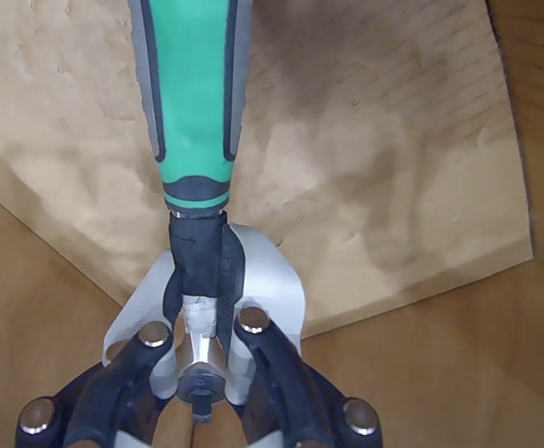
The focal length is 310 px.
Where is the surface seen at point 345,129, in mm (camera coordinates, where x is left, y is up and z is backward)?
(-29, 38, -138)

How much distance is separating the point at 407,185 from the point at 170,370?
0.128 metres

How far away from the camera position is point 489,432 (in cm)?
14.1

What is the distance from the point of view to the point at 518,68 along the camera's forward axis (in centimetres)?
12.2

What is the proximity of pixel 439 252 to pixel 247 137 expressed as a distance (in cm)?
11.7

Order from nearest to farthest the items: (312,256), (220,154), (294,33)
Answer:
(220,154) → (294,33) → (312,256)

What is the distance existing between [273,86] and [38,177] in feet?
0.390

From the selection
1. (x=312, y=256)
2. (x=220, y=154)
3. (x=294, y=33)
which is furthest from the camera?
(x=312, y=256)

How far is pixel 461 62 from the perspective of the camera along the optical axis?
0.127 m

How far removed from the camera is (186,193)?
87mm

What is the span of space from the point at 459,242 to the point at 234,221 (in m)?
0.114

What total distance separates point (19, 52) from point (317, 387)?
15.7cm

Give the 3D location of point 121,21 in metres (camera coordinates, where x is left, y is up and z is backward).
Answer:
(0.055, 0.074, -0.107)

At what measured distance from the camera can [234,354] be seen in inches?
3.19

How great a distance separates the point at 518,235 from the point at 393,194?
0.071 metres

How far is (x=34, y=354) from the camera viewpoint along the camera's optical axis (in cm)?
12.0

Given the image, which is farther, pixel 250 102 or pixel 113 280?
pixel 113 280

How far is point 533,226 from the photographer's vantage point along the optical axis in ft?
0.556

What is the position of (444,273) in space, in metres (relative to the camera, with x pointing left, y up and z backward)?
(-0.091, -0.028, -0.186)

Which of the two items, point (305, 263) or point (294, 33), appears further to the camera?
point (305, 263)

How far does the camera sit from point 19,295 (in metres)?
0.125

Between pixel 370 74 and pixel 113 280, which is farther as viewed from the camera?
pixel 113 280

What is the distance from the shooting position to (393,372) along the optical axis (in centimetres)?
17.7
